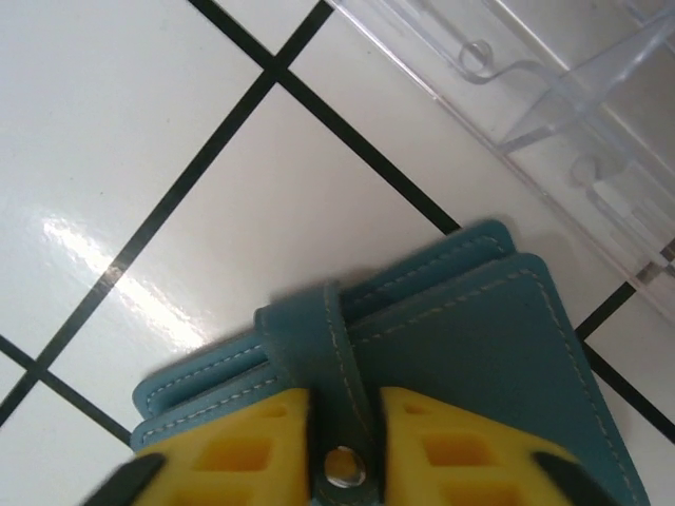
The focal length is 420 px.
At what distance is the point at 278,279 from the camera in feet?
0.344

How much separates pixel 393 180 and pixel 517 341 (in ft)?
0.152

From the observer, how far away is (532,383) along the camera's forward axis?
0.311 feet

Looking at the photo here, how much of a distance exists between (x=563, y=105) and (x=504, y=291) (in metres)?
0.046

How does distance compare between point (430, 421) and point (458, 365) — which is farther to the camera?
point (458, 365)

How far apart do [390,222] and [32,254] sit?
0.091 meters

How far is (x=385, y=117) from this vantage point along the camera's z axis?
0.318 ft

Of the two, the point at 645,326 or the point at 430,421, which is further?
the point at 645,326

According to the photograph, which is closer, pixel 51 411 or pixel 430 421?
pixel 430 421

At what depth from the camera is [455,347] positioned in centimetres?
9.3

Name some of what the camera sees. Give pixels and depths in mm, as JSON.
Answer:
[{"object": "card holder", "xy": [474, 336], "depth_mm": 93}]

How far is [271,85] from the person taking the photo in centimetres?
9.6

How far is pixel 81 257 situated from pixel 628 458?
0.465 ft

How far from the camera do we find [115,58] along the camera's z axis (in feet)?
0.313

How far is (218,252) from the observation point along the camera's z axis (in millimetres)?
104

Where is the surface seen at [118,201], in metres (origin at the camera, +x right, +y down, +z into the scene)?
(-0.054, -0.014, 0.102)

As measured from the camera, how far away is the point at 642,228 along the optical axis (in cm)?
10.1

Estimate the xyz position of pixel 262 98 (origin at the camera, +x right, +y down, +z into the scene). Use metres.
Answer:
(-0.017, -0.037, 0.097)
